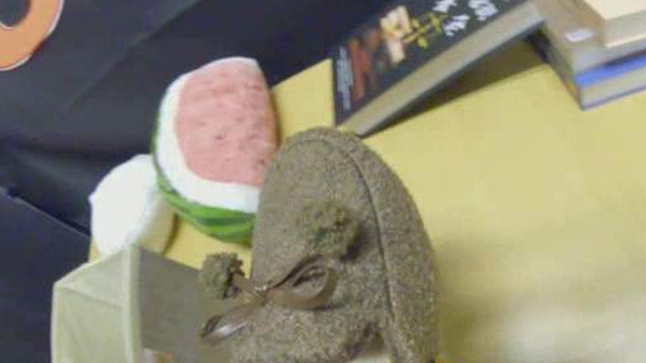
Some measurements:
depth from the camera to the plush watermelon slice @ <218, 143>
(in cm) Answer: Somewhere near 44.8 cm.
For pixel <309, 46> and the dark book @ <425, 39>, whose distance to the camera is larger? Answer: I'd go with pixel <309, 46>.
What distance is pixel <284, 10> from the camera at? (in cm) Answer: 64.4 cm, roughly.
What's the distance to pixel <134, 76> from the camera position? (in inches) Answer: It's roughly 28.2 in from the lens.
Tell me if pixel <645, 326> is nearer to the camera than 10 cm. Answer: no
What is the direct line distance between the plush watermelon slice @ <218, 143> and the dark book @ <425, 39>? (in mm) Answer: I'd say 262 mm.
